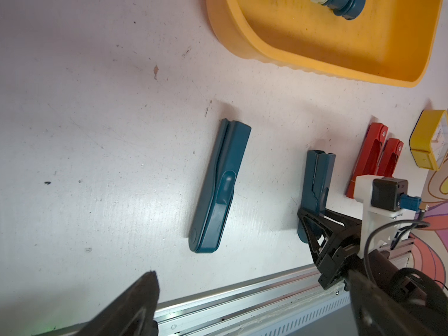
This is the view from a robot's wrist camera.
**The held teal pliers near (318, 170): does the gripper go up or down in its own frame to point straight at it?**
down

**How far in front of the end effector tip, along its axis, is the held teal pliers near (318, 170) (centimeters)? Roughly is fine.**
approx. 20 cm

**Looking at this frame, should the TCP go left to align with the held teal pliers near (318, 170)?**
no

